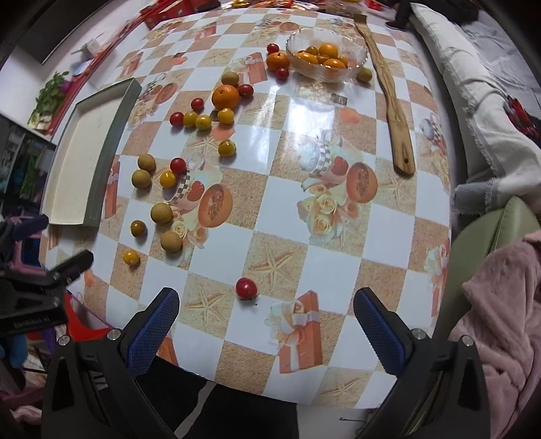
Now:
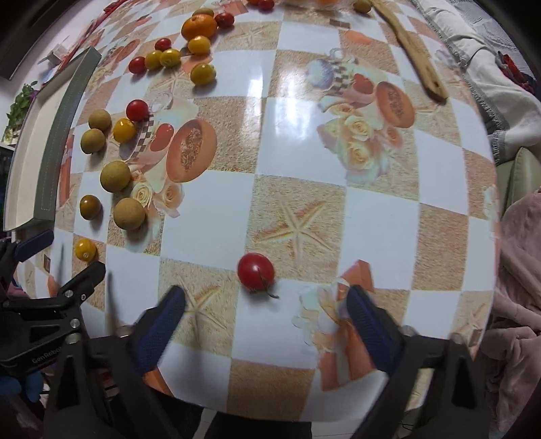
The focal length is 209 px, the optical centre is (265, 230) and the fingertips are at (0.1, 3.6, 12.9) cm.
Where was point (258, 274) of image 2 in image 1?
[247, 290]
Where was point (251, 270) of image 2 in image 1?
[243, 287]
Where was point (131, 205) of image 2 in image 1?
[173, 237]
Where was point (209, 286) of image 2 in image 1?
[217, 293]
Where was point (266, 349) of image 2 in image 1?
[247, 336]
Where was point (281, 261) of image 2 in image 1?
[262, 284]
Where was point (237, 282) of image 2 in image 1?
[234, 293]
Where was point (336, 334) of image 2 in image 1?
[291, 334]
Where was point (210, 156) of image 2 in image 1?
[227, 214]
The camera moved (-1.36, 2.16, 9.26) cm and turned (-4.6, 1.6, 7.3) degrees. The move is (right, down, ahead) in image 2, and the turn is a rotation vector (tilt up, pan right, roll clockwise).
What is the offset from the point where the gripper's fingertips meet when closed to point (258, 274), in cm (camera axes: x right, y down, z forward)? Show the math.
Same point in image 1: (247, 290)
Lens distortion: too large to triangulate
Depth by eye ≈ 11.7 cm
Right of the camera = (x - centre x) * depth / focal length = (258 - 265) * 11.7 / 209 = -0.4 cm
Down from the camera = (y - centre y) * depth / focal length = (274 - 230) * 11.7 / 209 = 2.5 cm
From the fingertips = (right, down, depth) - fingertips = (-0.4, 2.5, 11.7) - (0.1, 3.6, 12.9) = (-0.5, -1.1, -1.2) cm
Is that point where the fingertips would close? maybe
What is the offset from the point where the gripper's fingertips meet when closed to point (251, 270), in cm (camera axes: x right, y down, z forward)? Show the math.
Same point in image 1: (243, 287)
Lens distortion: small
Corrected for the turn = (243, 287) rotated by (4.6, -1.6, -7.3) degrees = (244, 272)
Disparity in x = 244 - 251 = -7 px, too small to triangulate
Depth by eye ≈ 11.8 cm
Right of the camera = (x - centre x) * depth / focal length = (251 - 265) * 11.8 / 209 = -0.8 cm
Down from the camera = (y - centre y) * depth / focal length = (270 - 230) * 11.8 / 209 = 2.3 cm
From the fingertips = (right, down, depth) - fingertips = (-0.8, 2.3, 11.8) - (0.1, 3.6, 12.9) = (-0.9, -1.3, -1.1) cm
Is that point where the fingertips would close? maybe
